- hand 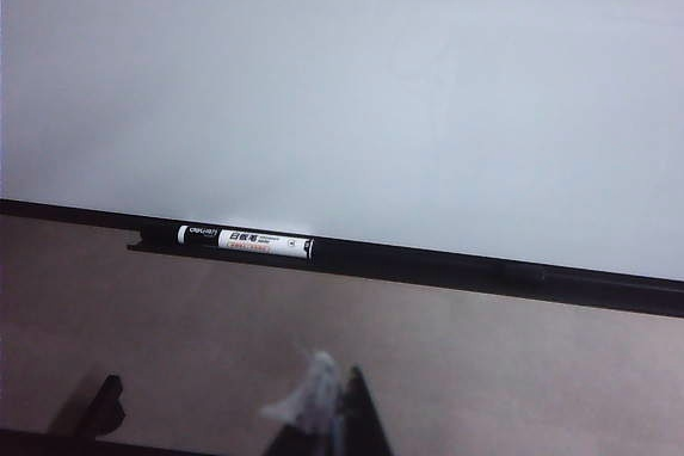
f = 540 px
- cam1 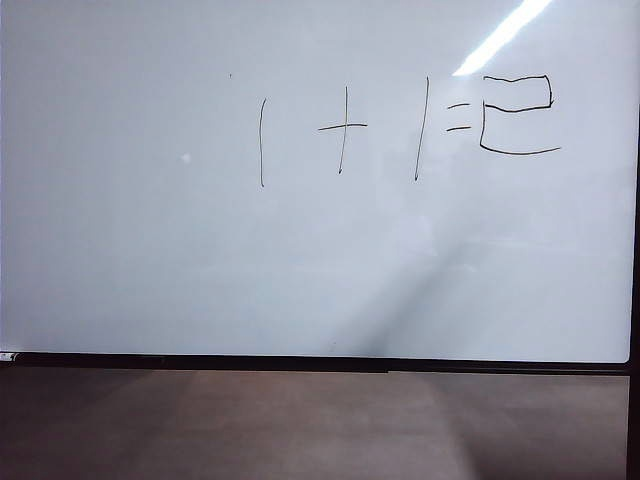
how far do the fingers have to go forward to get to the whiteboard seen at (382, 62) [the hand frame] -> 294 millimetres
